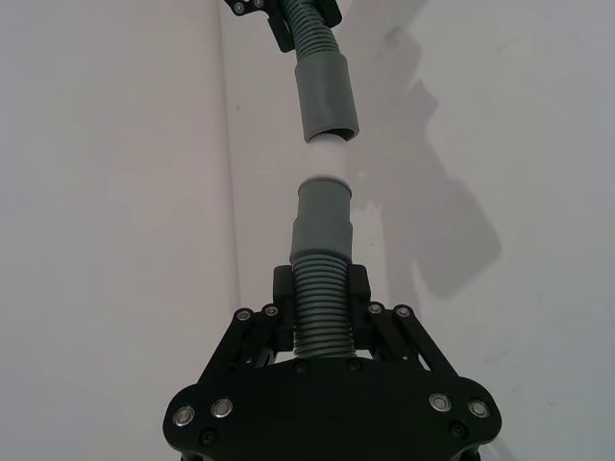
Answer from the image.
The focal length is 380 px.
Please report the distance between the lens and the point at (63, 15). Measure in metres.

0.439 metres

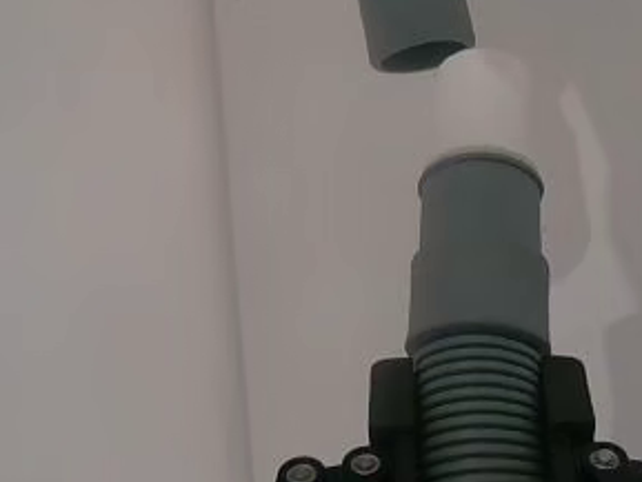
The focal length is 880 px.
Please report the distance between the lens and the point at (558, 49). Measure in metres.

0.301 metres

